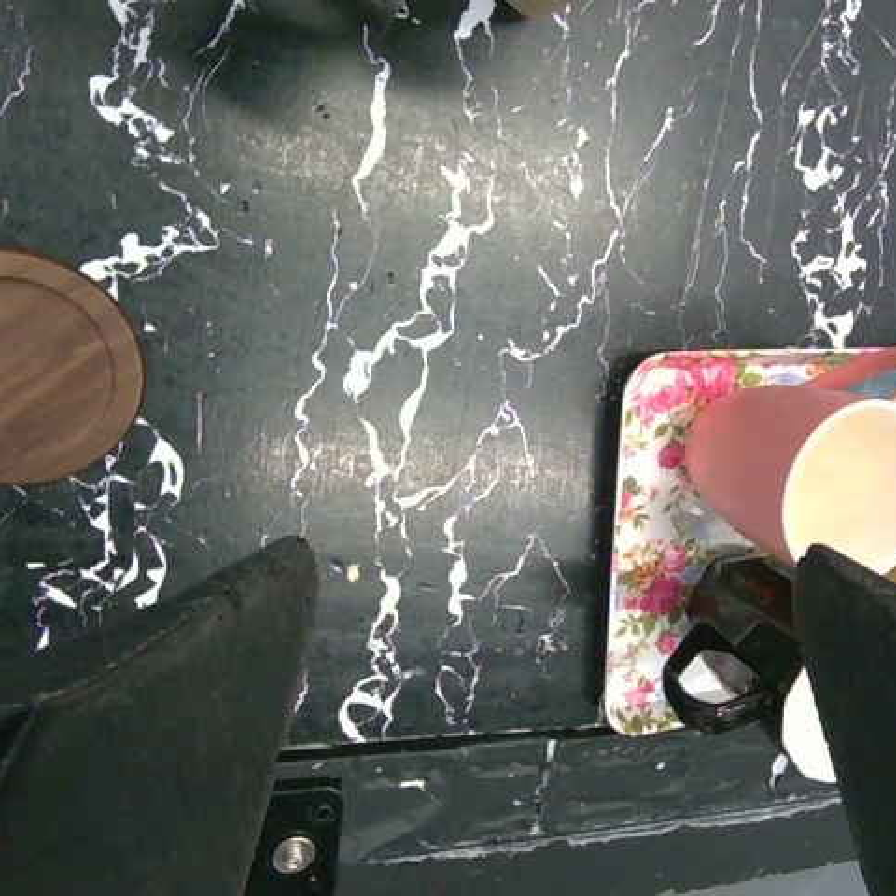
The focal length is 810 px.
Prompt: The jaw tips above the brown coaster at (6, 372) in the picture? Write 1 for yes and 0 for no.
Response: 0.

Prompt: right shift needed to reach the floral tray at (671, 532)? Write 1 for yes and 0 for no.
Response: 1

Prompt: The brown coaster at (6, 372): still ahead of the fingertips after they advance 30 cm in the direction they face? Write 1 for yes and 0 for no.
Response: 0

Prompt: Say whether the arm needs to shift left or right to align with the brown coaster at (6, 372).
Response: Left.

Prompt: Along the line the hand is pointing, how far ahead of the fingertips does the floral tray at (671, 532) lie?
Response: 0.166 m.

